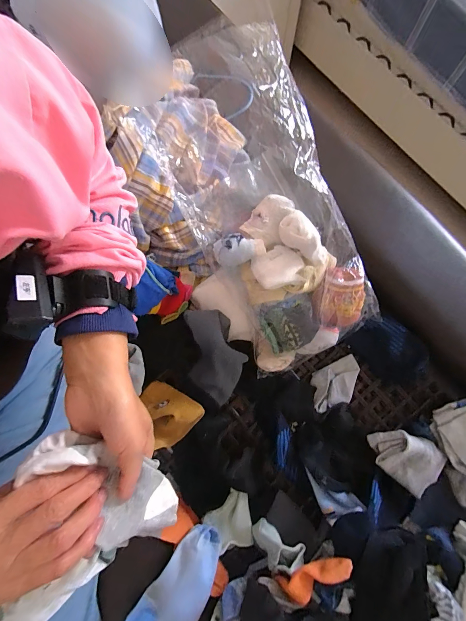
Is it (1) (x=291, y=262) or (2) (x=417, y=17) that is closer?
(1) (x=291, y=262)

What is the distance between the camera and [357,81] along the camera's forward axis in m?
1.049

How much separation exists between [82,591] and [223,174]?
0.642m

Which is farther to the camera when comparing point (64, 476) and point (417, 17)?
point (417, 17)

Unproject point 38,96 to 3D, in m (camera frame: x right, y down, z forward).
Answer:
(-0.120, -0.132, 0.193)

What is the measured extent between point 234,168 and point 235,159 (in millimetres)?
15

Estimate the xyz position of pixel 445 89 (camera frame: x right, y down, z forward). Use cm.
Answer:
(59.8, -62.0, 84.9)

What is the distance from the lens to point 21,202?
0.573 ft

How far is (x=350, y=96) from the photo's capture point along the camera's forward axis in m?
1.099

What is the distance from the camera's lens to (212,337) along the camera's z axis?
0.461m

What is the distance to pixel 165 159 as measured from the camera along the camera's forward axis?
40.7cm

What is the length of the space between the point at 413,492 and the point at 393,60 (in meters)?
1.156

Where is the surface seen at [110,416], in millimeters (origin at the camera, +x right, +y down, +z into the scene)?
(-99, 87, 243)

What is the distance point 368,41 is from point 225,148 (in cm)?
83.7

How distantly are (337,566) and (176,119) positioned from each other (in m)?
0.661

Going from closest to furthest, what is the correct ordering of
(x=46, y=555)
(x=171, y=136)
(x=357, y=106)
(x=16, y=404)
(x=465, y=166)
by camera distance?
1. (x=46, y=555)
2. (x=16, y=404)
3. (x=171, y=136)
4. (x=465, y=166)
5. (x=357, y=106)

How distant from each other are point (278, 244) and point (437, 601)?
1.609ft

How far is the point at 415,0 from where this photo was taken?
776mm

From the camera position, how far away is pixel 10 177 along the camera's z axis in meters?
0.162

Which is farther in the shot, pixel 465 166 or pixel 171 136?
pixel 465 166

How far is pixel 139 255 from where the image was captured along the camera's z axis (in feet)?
0.995

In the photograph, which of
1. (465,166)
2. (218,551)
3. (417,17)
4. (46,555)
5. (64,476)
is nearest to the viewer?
(46,555)

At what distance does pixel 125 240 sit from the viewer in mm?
290
